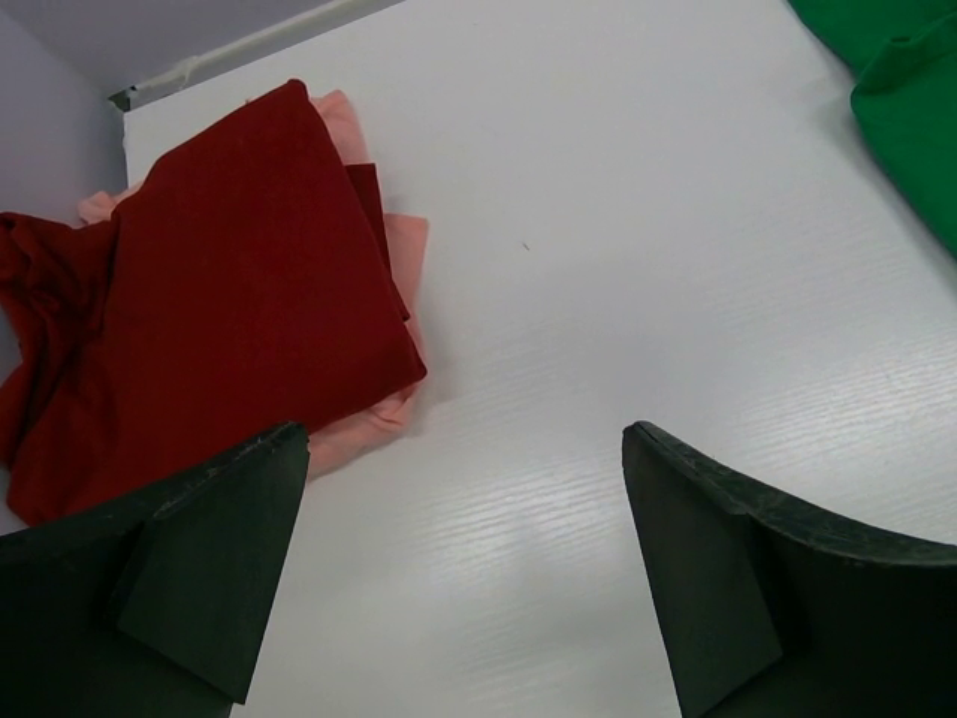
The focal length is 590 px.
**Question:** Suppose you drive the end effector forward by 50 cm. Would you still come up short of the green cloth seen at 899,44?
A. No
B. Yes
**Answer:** A

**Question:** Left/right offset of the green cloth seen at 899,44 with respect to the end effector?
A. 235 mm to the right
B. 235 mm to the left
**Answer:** A

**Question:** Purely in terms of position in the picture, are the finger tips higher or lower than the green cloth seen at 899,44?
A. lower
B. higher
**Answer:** A

